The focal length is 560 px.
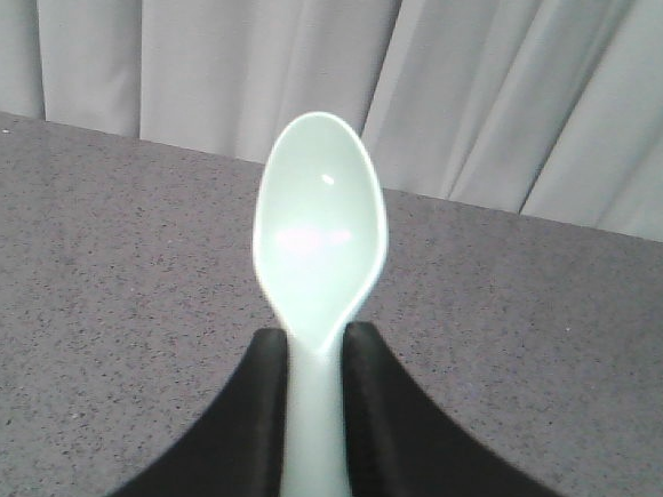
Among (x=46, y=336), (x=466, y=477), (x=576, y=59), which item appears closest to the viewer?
(x=466, y=477)

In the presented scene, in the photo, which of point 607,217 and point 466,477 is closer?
point 466,477

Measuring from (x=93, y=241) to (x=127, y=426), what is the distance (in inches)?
8.25

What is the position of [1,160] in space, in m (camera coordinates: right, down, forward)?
(-0.365, -0.098, 0.613)

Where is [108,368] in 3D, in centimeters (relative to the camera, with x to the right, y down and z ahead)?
(-17.3, 9.3, 43.8)

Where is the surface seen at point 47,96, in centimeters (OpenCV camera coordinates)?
(-34.7, -18.6, 67.4)

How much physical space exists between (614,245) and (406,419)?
28.81 inches

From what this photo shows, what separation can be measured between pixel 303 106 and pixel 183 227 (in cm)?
20.7

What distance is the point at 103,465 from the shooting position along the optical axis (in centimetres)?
38.2

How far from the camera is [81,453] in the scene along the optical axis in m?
0.385

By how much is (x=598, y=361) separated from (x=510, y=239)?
0.601 feet

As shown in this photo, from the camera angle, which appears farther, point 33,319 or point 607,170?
point 607,170

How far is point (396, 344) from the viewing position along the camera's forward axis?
20.49 inches

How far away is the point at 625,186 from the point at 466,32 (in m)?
0.296

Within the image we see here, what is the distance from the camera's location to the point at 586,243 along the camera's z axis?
71.5 centimetres

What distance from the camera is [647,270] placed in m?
0.698

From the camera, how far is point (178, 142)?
70.3cm

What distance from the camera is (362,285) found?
0.147 meters

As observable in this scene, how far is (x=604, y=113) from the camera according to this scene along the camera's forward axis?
64.8cm

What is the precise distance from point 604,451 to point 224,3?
0.563 meters

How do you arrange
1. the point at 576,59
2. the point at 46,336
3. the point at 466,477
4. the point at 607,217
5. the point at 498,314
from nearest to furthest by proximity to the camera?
the point at 466,477, the point at 46,336, the point at 498,314, the point at 576,59, the point at 607,217

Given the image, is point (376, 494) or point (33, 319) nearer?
point (376, 494)

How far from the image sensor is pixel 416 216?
69.0 centimetres
